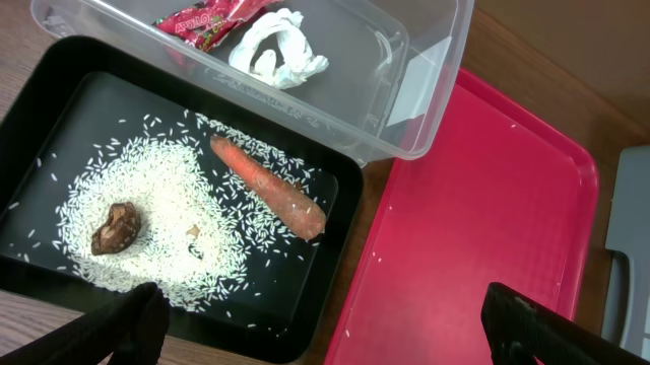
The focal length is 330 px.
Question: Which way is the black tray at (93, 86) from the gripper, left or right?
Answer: Left

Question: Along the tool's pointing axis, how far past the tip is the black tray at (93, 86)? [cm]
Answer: 21.7 centimetres

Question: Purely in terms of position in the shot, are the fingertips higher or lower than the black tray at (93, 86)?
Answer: Lower

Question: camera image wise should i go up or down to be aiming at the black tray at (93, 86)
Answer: Up

